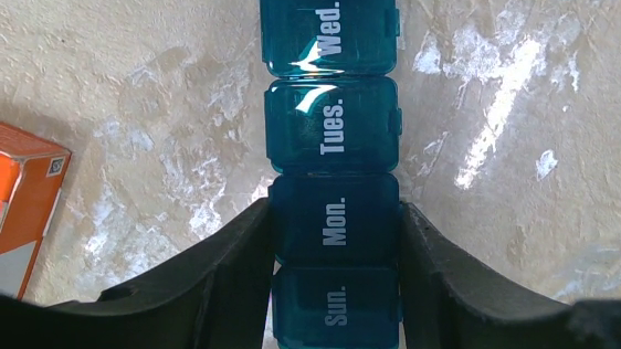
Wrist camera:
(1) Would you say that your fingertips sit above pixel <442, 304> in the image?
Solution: Yes.
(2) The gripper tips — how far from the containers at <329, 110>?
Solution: 3.9cm.
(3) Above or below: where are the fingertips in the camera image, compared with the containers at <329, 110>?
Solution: Below.
